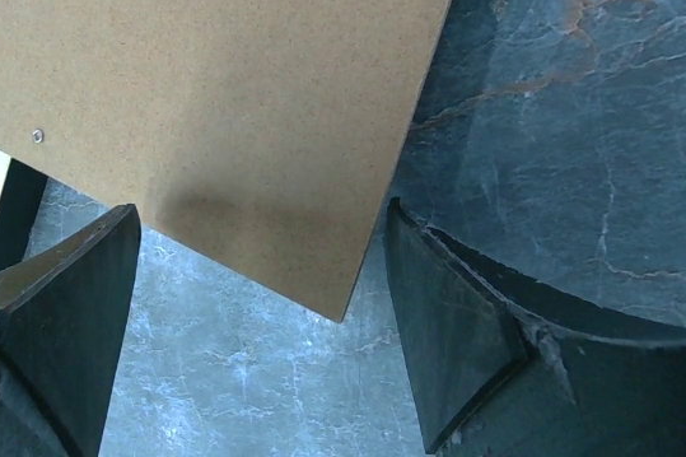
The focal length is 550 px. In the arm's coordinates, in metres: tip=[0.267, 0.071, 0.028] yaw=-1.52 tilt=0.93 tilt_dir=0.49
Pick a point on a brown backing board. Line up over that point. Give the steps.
Brown backing board: pixel (166, 1)
Going straight down, the gripper lands at: (259, 215)
Error right in the image ~ -0.031 m
Error up in the image ~ 0.060 m
Image right, in the arm's axes = (cos(yaw), sin(yaw)) = (cos(-1.52), sin(-1.52)) = (0.051, -0.999)
Image up, in the arm's axes = (-sin(yaw), cos(yaw)) = (0.999, 0.051)
Move = error right * image right + error up * image up = -0.031 * (0.051, -0.999) + 0.060 * (0.999, 0.051) = (0.058, 0.034) m
Target = tip + move = (0.267, 0.071) + (0.058, 0.034) = (0.325, 0.105) m
Length of the move = sqrt(0.058**2 + 0.034**2) = 0.067 m
Already lined up (within 0.02 m)? 0.067 >= 0.02, so no
